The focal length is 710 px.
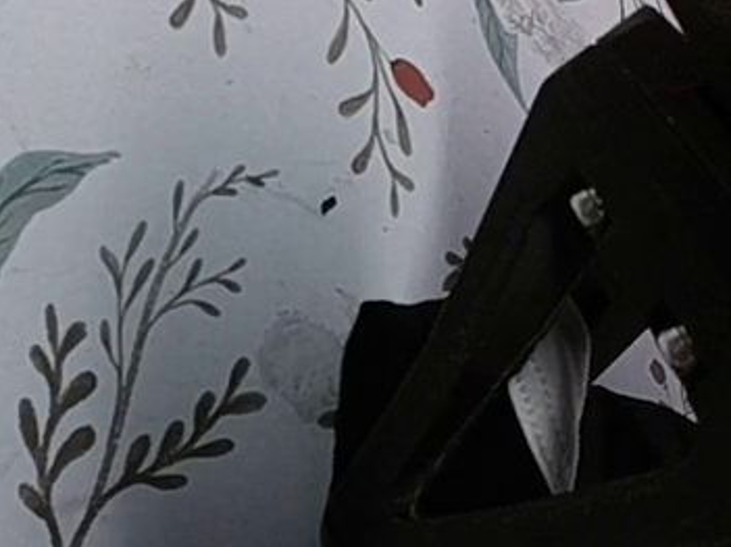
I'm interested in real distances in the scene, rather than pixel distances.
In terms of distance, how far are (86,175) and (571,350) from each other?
0.08m

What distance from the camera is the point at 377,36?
13.5cm

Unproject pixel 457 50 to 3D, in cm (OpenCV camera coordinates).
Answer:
(1.9, -4.8, 14.7)

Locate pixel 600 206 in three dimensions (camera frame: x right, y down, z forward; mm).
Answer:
(27, -8, 80)

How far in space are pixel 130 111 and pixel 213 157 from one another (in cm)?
1.5

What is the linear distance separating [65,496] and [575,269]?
77mm

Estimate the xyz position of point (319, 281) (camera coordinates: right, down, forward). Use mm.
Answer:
(-8, 1, 120)

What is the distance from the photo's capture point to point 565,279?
91mm

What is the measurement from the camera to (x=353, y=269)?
0.12 meters

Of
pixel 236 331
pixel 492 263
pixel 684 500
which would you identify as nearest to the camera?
pixel 684 500

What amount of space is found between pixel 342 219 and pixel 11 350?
0.06 m

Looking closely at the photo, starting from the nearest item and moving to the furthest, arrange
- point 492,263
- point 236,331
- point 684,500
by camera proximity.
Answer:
point 684,500 < point 492,263 < point 236,331

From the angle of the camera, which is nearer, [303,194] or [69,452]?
[69,452]

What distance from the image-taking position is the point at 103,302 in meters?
0.10

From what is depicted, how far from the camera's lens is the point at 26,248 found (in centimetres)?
9.3

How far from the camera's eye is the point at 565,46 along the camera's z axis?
0.17 m

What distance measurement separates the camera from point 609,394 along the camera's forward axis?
140mm

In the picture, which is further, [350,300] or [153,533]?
[350,300]

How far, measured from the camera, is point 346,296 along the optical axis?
12.2cm

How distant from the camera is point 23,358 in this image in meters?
0.09

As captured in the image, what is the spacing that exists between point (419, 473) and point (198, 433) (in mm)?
34

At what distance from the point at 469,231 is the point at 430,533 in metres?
0.07
